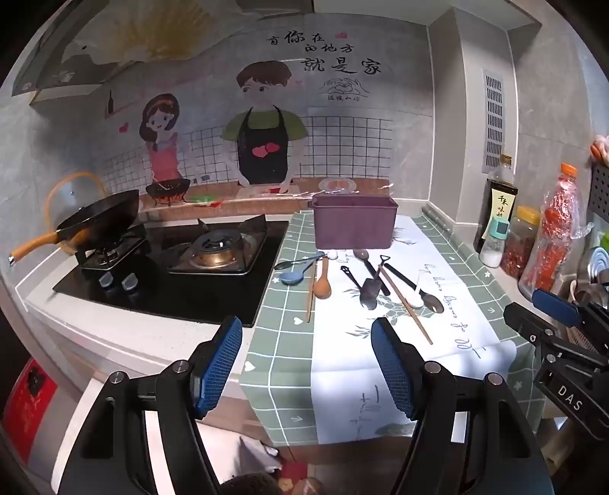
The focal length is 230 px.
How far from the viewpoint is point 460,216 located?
0.524 meters

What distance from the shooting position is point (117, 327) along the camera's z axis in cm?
31.4

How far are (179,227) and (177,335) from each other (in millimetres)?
511

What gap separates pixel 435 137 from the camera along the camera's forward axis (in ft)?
1.923

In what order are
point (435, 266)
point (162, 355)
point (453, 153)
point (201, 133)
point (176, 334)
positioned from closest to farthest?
point (162, 355) → point (176, 334) → point (435, 266) → point (453, 153) → point (201, 133)

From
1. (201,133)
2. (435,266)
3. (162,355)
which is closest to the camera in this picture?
(162,355)

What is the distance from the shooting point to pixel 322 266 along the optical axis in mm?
468

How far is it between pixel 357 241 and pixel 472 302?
28.7 cm

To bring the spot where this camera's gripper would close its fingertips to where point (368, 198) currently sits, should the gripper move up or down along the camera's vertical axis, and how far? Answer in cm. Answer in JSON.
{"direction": "up", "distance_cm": 17.9}

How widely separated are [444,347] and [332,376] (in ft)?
0.560

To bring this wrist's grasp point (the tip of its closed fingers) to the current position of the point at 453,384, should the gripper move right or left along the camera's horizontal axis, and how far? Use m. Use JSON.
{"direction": "right", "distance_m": 0.051}

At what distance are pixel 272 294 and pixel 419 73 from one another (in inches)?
29.96

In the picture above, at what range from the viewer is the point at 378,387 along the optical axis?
0.762 feet

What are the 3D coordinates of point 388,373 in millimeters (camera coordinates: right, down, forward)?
(35, 49, 86)

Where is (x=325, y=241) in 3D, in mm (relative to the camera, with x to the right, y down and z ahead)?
(46, -35, 532)

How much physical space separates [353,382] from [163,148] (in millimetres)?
888

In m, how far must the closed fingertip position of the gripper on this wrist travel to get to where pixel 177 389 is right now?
0.083

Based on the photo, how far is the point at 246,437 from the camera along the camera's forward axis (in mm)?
442

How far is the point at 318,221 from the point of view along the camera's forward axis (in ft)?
1.659

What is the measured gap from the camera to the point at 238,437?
431 mm

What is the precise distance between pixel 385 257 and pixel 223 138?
603 mm

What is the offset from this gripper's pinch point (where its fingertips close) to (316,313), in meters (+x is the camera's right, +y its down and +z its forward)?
(0.017, 0.052, 0.228)

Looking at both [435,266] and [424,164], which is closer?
[435,266]

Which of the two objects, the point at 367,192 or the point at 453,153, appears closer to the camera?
the point at 453,153

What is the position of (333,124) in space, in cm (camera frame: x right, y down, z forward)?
(8.5, -39.6, 61.4)

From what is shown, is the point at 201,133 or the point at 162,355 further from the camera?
the point at 201,133

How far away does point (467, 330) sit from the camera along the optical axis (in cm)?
29.2
